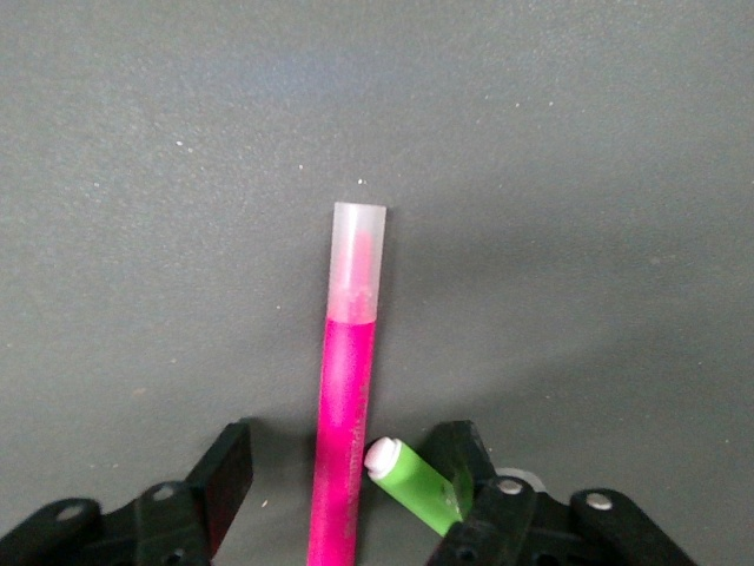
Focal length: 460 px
Q: How far apart are the jaw tips and the green marker near (418, 481)?
A: ~2.7cm
Q: To line the tool tip up with the pink marker near (348, 390), do you move up or down in the image?
A: Up
